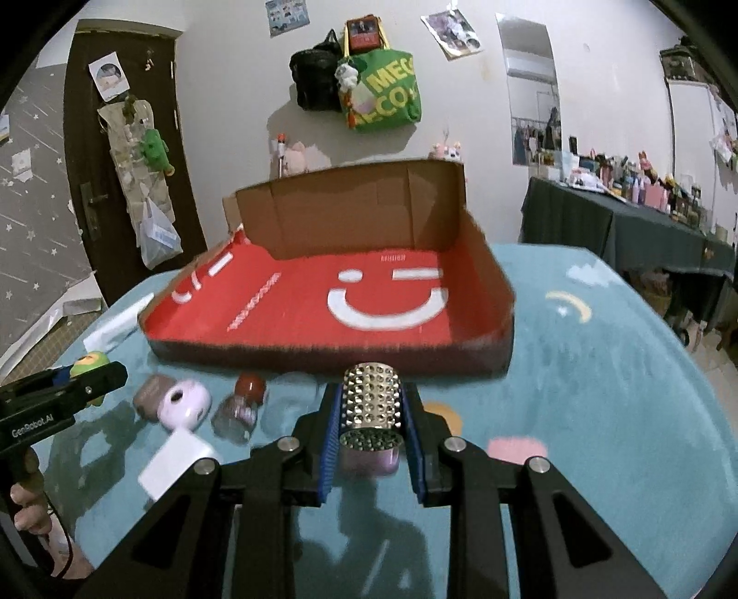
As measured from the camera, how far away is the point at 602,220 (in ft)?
2.030

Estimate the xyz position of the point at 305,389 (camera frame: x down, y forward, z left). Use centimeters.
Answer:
(5.6, 21.8, 5.2)

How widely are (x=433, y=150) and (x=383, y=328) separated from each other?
1.186m

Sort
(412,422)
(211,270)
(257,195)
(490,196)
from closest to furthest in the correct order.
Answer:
(412,422) → (211,270) → (257,195) → (490,196)

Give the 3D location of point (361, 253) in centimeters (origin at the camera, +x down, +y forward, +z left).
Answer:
(-10.2, 42.8, 1.3)

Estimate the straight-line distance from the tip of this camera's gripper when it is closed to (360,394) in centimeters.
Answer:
2.3

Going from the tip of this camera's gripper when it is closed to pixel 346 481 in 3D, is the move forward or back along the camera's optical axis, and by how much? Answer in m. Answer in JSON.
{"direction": "forward", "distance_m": 0.021}

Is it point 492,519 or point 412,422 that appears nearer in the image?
point 492,519

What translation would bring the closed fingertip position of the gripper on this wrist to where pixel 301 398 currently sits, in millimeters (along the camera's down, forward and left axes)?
(25, 81, 54)

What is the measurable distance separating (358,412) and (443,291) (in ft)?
0.778

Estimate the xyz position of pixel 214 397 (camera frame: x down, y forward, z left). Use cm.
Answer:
(6.8, 21.5, 13.6)

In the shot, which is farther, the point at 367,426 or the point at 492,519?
the point at 367,426

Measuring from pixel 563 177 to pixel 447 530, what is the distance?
4.704 ft

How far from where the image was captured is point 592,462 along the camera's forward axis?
0.123 m

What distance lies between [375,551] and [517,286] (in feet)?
1.029

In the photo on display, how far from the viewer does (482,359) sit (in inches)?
7.32

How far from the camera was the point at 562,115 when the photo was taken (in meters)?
0.881

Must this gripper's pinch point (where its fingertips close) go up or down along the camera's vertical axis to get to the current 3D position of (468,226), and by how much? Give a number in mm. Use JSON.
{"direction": "up", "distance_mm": 145}

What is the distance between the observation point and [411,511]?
0.425ft

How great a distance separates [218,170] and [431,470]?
168.7 cm

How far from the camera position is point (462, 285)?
30.0 cm

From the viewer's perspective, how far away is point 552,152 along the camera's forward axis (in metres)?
0.980

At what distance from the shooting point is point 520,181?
1.142 m

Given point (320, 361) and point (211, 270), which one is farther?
point (211, 270)

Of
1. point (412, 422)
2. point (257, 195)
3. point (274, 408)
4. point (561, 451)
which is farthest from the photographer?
point (257, 195)

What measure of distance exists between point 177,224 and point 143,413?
1.458 meters

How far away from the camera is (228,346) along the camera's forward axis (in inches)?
8.16
